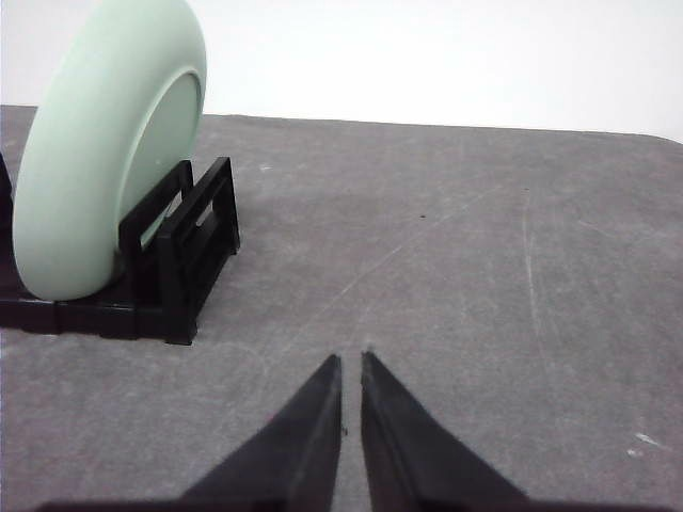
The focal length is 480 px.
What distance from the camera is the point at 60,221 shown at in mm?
221

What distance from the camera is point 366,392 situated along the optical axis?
103mm

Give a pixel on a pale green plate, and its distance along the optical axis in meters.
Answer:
[102, 148], 0.220 meters

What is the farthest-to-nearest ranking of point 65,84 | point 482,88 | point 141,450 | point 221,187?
point 482,88, point 221,187, point 141,450, point 65,84

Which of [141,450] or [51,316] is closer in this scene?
[141,450]

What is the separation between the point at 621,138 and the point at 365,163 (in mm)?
367

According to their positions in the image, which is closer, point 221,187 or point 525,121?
point 221,187

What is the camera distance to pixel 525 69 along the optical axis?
24.97 inches

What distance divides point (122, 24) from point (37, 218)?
0.309ft

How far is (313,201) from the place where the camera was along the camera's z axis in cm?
46.4

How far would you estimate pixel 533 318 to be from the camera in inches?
12.86

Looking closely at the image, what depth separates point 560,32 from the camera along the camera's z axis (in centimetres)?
60.8

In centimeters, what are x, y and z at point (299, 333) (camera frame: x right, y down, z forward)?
(-3.3, 5.0, 30.5)

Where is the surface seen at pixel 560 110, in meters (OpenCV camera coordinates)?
(0.285, -0.196, 0.658)

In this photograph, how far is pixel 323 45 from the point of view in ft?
2.079

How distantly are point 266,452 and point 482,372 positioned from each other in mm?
227

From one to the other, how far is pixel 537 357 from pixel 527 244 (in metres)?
0.137

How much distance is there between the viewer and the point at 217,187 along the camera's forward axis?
12.92 inches
